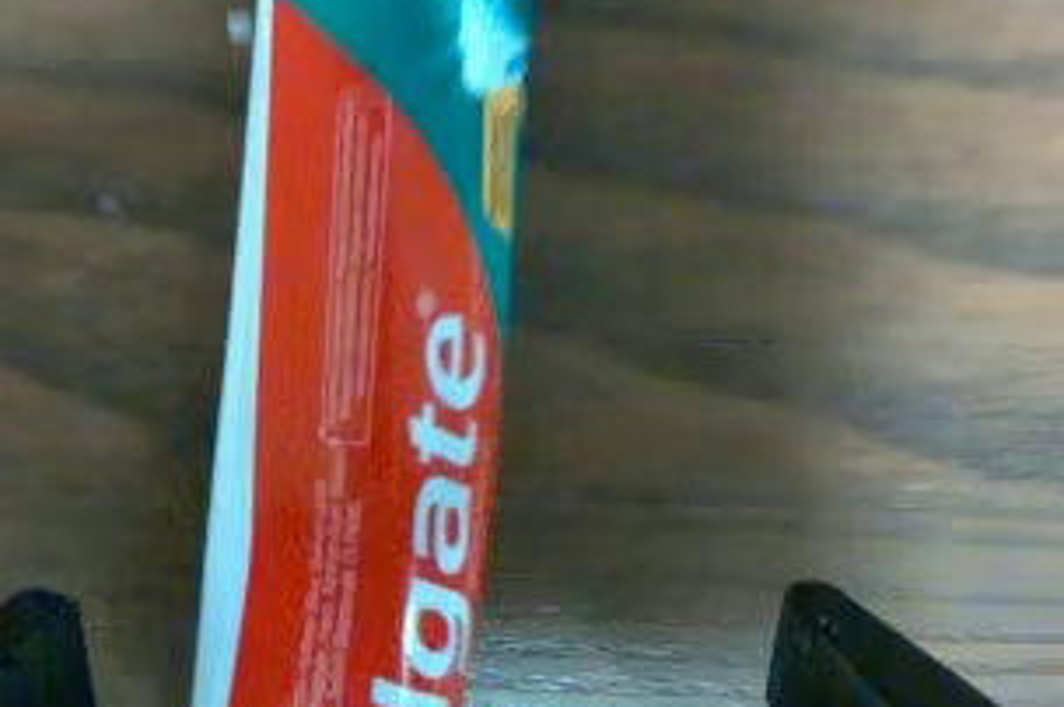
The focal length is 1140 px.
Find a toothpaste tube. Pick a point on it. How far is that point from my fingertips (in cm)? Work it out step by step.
Where the fingertips would meet: at (390, 647), depth ≈ 9.5 cm
Toothpaste tube: at (386, 96), depth ≈ 7.8 cm
Ahead = object depth - fingertip depth = 7.8 - 9.5 = -1.7 cm
Right of the fingertips ≈ 0.0 cm
Down from the fingertips ≈ -4.4 cm
Distance = √(ahead² + right² + down²) = √((-1.7)² + 0.0² + (-4.4)²) = 4.7 cm
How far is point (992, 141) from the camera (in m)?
0.109
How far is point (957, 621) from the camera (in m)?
0.110
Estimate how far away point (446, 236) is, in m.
0.080
